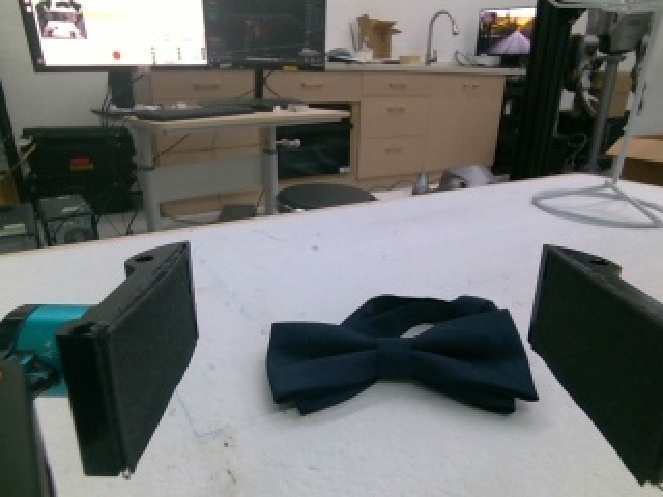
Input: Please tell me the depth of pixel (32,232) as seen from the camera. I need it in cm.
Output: around 124.6 centimeters
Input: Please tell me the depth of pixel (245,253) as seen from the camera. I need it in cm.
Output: around 36.3 centimeters
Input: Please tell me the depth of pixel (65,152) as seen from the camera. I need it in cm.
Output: around 227.4 centimeters
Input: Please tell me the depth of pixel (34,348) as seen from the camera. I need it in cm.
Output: around 7.2 centimeters
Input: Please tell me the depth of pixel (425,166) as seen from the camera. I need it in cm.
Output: around 342.8 centimeters
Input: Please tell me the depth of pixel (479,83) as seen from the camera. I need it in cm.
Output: around 346.0 centimeters
